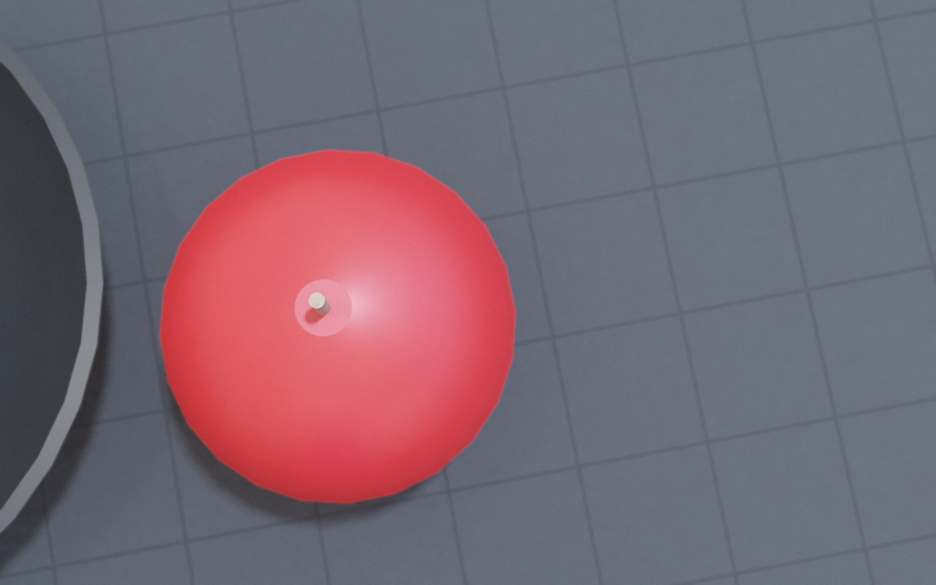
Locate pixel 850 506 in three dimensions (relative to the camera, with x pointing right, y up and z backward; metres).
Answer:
(0.081, -0.045, -0.272)

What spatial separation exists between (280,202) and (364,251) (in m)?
0.018

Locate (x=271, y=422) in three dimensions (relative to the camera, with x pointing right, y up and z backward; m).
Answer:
(-0.033, -0.022, -0.218)

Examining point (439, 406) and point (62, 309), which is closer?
point (439, 406)

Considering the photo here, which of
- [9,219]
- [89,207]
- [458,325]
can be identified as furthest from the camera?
[9,219]

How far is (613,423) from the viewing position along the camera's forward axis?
274 millimetres

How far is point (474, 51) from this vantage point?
11.19 inches

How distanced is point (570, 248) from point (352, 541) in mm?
78

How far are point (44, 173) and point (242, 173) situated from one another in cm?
4.3

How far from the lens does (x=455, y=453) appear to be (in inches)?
9.33

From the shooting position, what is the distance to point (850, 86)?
0.284 m

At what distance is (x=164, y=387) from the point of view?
0.900 ft

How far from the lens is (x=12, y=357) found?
10.48 inches

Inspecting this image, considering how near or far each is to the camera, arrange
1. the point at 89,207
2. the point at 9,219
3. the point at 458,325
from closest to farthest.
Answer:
1. the point at 458,325
2. the point at 89,207
3. the point at 9,219

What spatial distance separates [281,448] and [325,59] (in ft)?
0.329

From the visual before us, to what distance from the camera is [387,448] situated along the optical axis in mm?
222

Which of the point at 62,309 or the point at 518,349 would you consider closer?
the point at 62,309

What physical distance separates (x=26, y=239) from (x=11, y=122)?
0.080 ft

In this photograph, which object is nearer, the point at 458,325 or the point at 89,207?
the point at 458,325

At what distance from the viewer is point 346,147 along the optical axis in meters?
0.281

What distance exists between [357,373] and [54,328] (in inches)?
3.05

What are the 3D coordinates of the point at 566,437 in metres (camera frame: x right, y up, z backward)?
(0.021, -0.031, -0.274)

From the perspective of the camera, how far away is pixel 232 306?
0.217 meters
